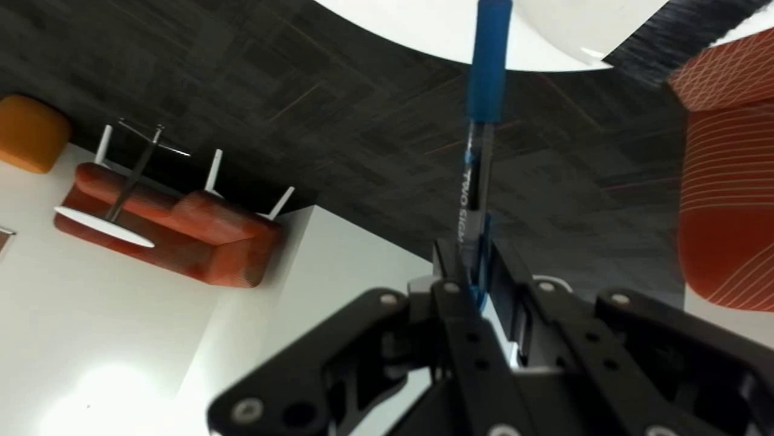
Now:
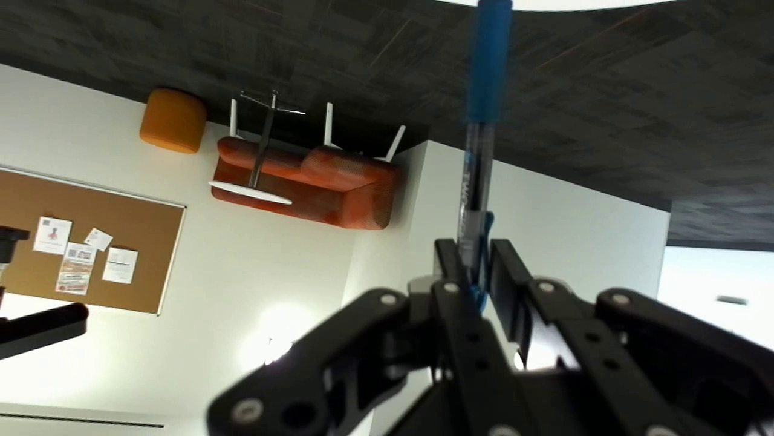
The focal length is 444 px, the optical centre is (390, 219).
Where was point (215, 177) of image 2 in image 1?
[64, 203]
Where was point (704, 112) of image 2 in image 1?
[552, 219]
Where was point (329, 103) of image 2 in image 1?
[219, 149]
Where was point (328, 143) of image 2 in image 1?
[209, 189]
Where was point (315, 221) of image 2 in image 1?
[177, 273]
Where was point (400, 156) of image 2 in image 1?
[283, 217]
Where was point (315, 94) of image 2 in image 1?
[206, 138]
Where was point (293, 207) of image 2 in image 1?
[153, 253]
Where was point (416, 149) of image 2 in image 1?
[301, 213]
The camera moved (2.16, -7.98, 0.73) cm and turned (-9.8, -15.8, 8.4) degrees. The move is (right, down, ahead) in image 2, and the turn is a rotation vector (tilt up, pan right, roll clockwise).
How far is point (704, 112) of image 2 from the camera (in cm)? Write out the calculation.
In image 1: (552, 219)
Lens distortion: small
Corrected for the turn = (552, 219) rotated by (9.8, 15.8, -8.4) degrees = (708, 97)
Shift in y = 97 - 112 = -15 px
Pixels from centre = 97 - 219 = -122 px
Depth = (focal length * move down - pixels from centre * move ahead) / shift = (444 * (-7.98) - (-122) * 0.73) / (-15) = (-3543.12 - (-89.06)) / (-15) = -3454.06 / (-15) = 230.3 cm
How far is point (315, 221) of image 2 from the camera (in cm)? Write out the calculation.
In image 1: (177, 273)
Lens distortion: small
Corrected for the turn = (177, 273) rotated by (9.8, 15.8, -8.4) degrees = (318, 214)
Shift in y = 214 - 221 = -7 px, too small to triangulate
Depth by eye ~ 477.0 cm
